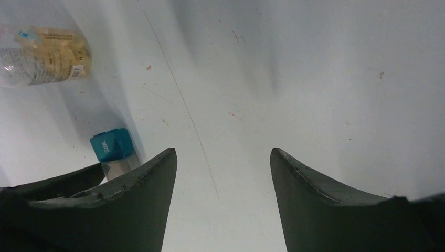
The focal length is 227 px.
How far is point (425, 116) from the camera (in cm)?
14.8
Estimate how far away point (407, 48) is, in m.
0.140
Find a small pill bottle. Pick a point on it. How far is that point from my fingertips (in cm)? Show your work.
Where the fingertips would meet: at (223, 153), depth ≈ 14.9 cm
Small pill bottle: at (44, 55), depth ≈ 19.0 cm
Ahead = object depth − fingertip depth = 19.0 − 14.9 = 4.1 cm
Right of the fingertips ≈ -15.2 cm
Down from the fingertips ≈ -7.8 cm
Total distance = √(ahead² + right² + down²) = √(4.1² + (-15.2)² + (-7.8)²) = 17.6 cm
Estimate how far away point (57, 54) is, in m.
0.200
